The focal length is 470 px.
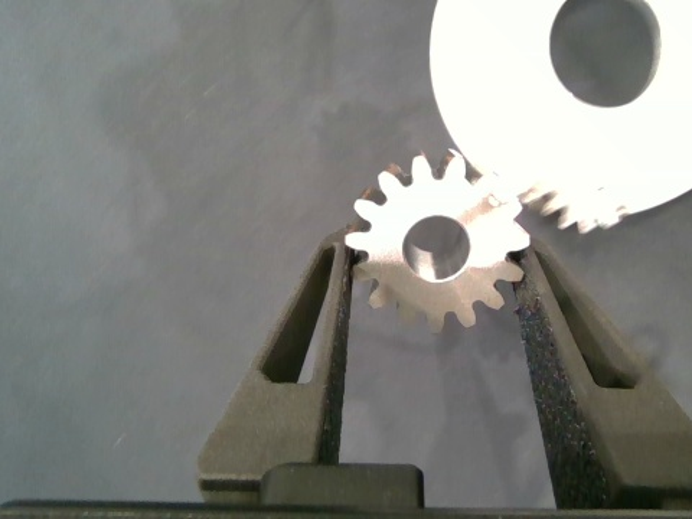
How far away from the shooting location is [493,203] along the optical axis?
0.332ft

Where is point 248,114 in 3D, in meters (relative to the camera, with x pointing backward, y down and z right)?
(-0.212, -0.064, -0.042)

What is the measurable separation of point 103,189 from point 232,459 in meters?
0.193

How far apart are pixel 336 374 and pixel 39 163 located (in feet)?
0.681

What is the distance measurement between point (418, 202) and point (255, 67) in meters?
0.139

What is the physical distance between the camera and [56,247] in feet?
0.758

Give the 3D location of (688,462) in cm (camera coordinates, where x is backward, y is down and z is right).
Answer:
(-6.0, 2.8, 4.8)

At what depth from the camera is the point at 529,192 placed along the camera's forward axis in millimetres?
182

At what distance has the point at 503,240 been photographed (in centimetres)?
10.3

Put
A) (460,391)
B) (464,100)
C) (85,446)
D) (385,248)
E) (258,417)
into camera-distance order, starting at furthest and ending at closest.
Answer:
(85,446) > (460,391) > (464,100) > (385,248) > (258,417)

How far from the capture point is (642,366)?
0.074 m

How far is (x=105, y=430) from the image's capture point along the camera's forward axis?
23.9 cm

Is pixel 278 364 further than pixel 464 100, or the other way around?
pixel 464 100

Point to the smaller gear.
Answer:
(438, 241)

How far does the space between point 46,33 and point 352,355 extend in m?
0.198

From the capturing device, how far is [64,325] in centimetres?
23.5

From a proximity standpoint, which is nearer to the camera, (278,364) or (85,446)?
(278,364)

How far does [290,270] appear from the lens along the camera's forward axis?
0.713 feet
